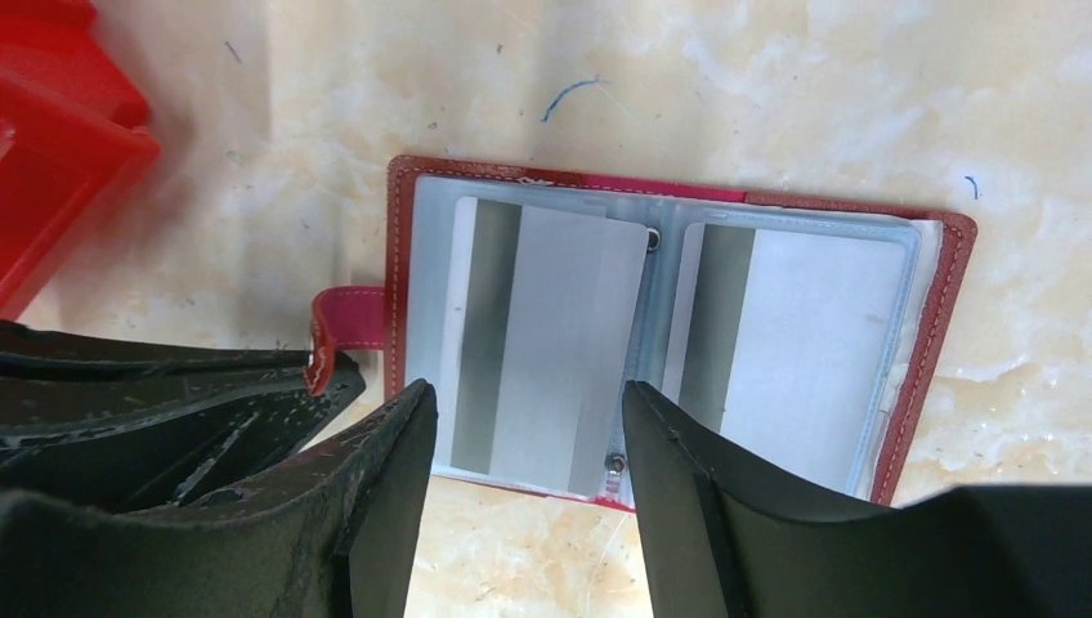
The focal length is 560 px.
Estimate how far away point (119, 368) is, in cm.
13.3
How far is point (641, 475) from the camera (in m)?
0.125
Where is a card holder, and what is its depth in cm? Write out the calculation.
Location: (578, 282)
Edges: (386, 318), (930, 375)
Size in pixels = sqrt((930 - 386)^2 + (375 - 318)^2) = 547 px
Physical size ≈ 16.1 cm
Distance from the camera = focal length * physical size / size in pixels = 560 * 16.1 / 547 = 16.5 cm
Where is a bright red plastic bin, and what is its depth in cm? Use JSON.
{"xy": [77, 144], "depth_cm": 14.2}
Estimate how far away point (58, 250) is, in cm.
16.6
